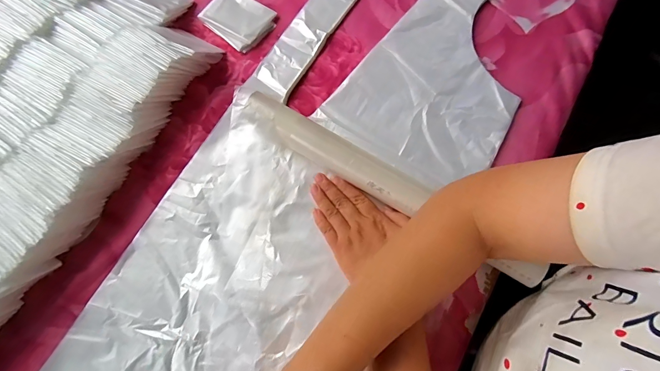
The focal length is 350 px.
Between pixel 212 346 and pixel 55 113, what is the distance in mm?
308

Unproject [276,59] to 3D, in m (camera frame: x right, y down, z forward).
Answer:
(-0.070, -0.164, 0.453)

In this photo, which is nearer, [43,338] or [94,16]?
[43,338]

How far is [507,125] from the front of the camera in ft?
1.36

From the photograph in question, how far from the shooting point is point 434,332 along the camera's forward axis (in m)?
0.36

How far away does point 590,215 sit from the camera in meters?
0.20

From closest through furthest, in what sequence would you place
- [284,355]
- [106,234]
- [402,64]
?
1. [284,355]
2. [106,234]
3. [402,64]

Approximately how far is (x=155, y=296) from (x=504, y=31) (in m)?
0.53

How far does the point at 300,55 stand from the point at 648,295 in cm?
41.0

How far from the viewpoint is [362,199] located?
0.39m

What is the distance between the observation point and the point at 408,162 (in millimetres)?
411

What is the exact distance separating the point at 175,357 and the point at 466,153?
38.2 centimetres

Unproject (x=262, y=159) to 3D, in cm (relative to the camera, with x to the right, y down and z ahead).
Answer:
(-7.9, -3.1, 41.1)

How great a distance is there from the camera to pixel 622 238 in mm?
195

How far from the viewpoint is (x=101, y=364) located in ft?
1.19

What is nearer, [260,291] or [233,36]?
[260,291]

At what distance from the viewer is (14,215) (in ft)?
1.20

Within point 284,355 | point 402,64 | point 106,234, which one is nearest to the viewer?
point 284,355

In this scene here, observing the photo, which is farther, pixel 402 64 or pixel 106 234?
pixel 402 64

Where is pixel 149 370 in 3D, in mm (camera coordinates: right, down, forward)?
(-181, 185, 362)

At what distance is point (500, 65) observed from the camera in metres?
0.44

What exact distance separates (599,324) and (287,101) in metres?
0.37

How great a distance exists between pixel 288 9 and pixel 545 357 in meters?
0.48
